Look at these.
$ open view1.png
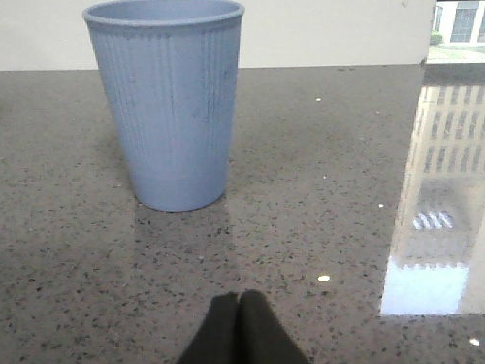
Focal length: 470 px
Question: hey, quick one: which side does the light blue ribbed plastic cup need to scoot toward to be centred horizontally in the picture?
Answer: Right

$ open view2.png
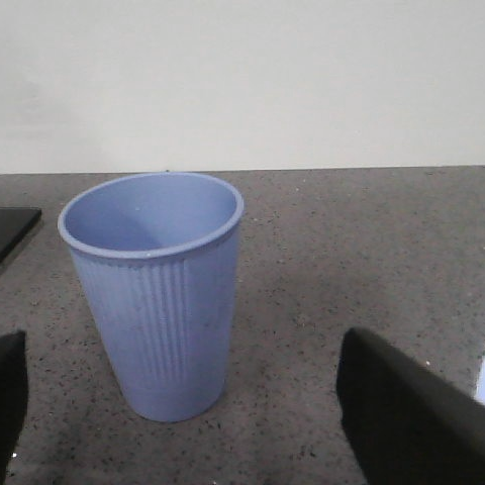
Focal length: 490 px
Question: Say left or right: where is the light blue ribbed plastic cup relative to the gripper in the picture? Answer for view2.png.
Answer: Left

